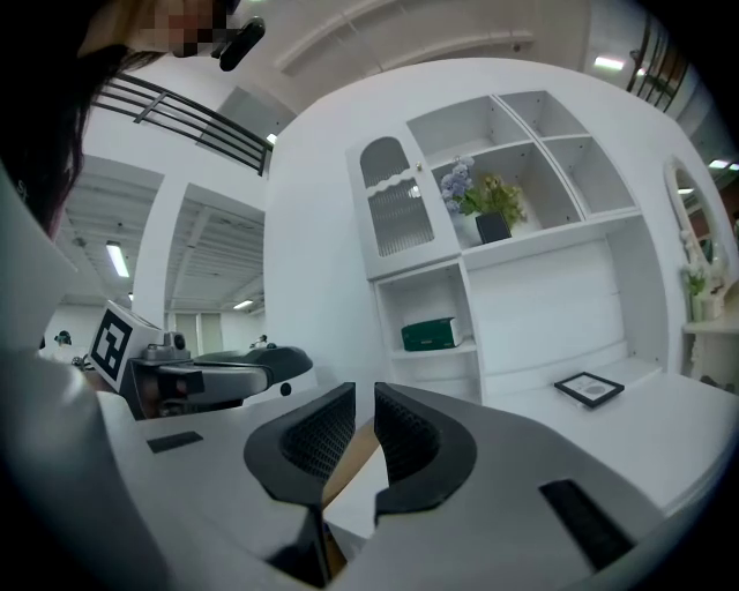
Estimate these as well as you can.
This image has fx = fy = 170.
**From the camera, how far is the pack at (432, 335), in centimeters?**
Around 46.8 centimeters.

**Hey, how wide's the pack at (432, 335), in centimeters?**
It measures about 8.4 centimeters.

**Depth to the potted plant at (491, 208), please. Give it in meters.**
Depth: 0.455 meters.

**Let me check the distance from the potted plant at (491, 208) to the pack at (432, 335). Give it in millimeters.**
Best guess: 445 millimeters.

